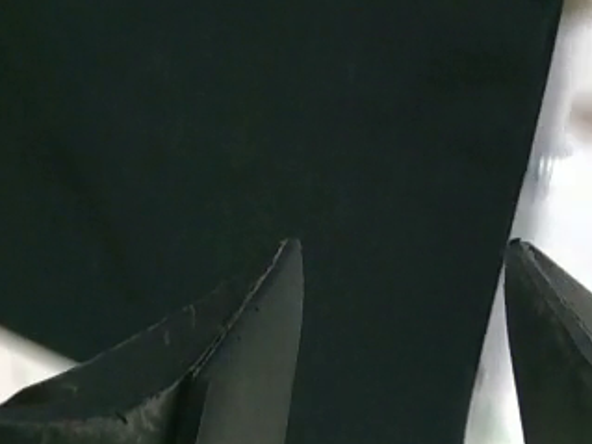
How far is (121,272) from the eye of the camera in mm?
326

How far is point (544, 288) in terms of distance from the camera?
4.32 inches

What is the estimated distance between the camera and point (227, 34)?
262mm

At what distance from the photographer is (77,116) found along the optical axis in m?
0.31

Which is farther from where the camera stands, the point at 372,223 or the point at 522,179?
the point at 372,223

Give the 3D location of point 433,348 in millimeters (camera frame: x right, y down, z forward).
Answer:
(50, 46, 265)

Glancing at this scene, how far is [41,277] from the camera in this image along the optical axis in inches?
13.80

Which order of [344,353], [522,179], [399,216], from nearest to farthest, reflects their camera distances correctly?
[522,179], [399,216], [344,353]

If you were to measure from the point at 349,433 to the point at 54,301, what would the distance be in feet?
0.49

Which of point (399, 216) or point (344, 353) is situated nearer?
point (399, 216)

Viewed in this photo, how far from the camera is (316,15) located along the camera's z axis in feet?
0.79

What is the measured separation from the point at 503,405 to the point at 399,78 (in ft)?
0.41

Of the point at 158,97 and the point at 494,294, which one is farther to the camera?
the point at 158,97

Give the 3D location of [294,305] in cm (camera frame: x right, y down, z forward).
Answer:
(0.0, 1.6, 14.1)

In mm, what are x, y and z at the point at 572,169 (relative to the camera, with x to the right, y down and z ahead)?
(88, -16, 223)

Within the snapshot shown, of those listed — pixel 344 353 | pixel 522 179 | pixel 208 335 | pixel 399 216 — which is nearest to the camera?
pixel 208 335

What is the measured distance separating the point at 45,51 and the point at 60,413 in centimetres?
26.7

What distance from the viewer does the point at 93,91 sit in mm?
301

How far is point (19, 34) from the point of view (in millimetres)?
311

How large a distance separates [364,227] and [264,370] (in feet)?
0.50

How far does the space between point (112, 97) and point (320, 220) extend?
0.10 meters

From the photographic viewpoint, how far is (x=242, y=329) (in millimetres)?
100

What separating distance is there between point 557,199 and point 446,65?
57 millimetres
